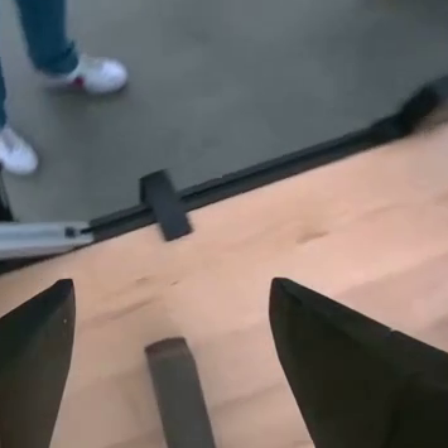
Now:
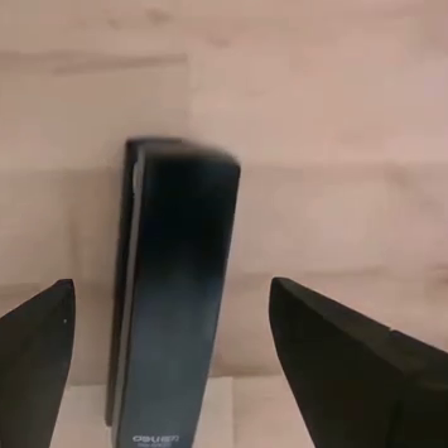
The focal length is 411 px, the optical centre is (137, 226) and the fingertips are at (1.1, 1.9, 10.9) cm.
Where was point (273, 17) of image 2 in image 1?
[196, 261]
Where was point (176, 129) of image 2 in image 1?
[167, 333]
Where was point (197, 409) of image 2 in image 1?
out of view
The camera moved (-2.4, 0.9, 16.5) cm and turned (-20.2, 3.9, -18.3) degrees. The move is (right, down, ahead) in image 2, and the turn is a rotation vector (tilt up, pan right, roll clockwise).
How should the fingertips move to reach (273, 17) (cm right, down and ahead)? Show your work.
In image 1: (196, 261)
Lens distortion: small
Corrected for the turn = (196, 261) rotated by (20.2, -3.9, 18.3) degrees = (178, 129)
Parallax in y = 129 - 17 = 112 px
Pixels from centre = 129 - 226 = -97 px
Depth = (focal length × move down - pixels from centre × move ahead) / parallax = (411 × 0.9 - (-97) × 16.5) / 112 = (369.9 - (-1600.5)) / 112 = 1970.4 / 112 = 17.6 cm
Right of the camera = (x - centre x) × depth / focal length = (273 - 137) × 17.6 / 411 = 5.8 cm
Down from the camera = (y - centre y) × depth / focal length = (17 - 226) × 17.6 / 411 = -8.9 cm
Offset = (right, down, depth) - fingertips = (5.8, -8.9, 17.6) - (1.1, 1.9, 10.9) = (4.7, -10.8, 6.7) cm
Between the fingers? no
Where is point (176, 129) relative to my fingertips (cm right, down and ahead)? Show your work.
In image 1: (167, 333)
Lens distortion: small
Corrected for the turn = (167, 333) rotated by (20.2, -3.9, 18.3) degrees = (127, 187)
Parallax in y = 187 - 129 = 58 px
Pixels from centre = 187 - 226 = -39 px
Depth = (focal length × move down - pixels from centre × move ahead) / parallax = (411 × 0.9 - (-39) × 16.5) / 58 = (369.9 - (-643.5)) / 58 = 1013.4 / 58 = 17.5 cm
Right of the camera = (x - centre x) × depth / focal length = (176 - 137) × 17.5 / 411 = 1.7 cm
Down from the camera = (y - centre y) × depth / focal length = (129 - 226) × 17.5 / 411 = -4.1 cm
Offset = (right, down, depth) - fingertips = (1.7, -4.1, 17.5) - (1.1, 1.9, 10.9) = (0.6, -6.0, 6.6) cm
Between the fingers? no
